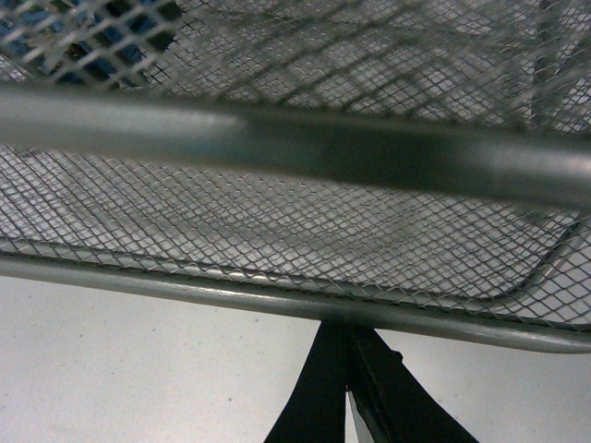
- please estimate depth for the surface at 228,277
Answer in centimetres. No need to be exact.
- That's 9 cm.
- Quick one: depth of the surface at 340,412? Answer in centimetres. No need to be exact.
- The depth is 6 cm.
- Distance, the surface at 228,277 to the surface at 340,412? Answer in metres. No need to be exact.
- roughly 0.04 m
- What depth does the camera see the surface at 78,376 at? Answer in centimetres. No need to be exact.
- Somewhere near 19 cm.
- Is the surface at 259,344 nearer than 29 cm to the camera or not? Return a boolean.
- true
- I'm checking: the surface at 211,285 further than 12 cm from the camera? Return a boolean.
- false
